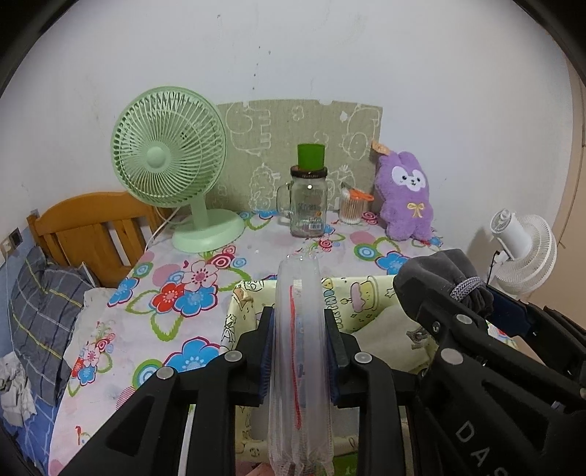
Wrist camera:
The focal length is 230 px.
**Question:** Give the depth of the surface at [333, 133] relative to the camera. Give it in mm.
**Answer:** 469

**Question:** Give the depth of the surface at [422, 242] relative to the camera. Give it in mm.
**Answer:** 457

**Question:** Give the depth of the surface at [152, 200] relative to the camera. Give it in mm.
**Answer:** 334

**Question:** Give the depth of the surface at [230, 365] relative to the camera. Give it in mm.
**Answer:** 68

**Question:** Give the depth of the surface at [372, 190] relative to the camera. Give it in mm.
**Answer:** 549

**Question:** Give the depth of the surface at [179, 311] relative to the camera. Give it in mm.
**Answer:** 305

